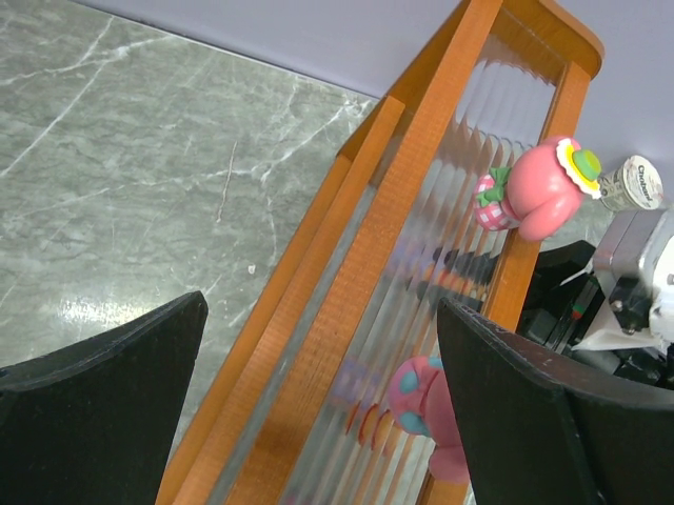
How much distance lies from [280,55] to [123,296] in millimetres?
365

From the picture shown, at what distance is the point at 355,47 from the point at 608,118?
391 millimetres

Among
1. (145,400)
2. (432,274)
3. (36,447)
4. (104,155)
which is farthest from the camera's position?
(104,155)

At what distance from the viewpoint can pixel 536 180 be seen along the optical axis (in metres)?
0.198

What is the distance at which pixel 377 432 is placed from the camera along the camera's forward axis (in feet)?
0.663

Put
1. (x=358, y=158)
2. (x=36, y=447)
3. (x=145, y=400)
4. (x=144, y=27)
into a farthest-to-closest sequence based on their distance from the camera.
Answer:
(x=144, y=27) > (x=358, y=158) > (x=145, y=400) > (x=36, y=447)

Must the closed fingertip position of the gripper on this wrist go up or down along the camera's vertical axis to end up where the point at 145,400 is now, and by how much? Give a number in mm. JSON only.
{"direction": "down", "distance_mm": 20}

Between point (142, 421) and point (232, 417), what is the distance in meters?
0.205

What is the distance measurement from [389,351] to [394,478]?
0.060 m

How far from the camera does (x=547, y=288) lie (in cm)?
28.4

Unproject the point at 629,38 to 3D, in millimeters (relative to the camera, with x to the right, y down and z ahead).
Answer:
(331, -244, 460)

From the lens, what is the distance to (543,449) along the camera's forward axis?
2.87 inches

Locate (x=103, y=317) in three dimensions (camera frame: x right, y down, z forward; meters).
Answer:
(-0.236, 0.063, 0.416)

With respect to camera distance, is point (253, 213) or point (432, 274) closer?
point (432, 274)

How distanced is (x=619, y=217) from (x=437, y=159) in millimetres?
102

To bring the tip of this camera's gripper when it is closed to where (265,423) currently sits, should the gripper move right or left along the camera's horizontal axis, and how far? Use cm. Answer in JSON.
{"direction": "left", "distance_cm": 2.4}

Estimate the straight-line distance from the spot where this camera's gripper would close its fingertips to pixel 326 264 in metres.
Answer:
0.189

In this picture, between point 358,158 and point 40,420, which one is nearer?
point 40,420

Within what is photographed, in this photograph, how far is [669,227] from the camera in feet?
0.648

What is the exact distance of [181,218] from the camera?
0.463 meters

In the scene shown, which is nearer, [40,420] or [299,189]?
[40,420]

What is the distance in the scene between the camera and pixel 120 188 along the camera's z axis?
447 millimetres

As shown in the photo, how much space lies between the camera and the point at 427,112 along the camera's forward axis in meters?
0.240

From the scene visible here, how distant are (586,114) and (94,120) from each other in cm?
65.6

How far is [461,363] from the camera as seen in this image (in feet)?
0.392

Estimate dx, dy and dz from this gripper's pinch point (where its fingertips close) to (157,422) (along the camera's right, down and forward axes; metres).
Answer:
(-0.043, 0.028, -0.037)

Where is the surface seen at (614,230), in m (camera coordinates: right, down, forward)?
(0.147, -0.013, 0.215)
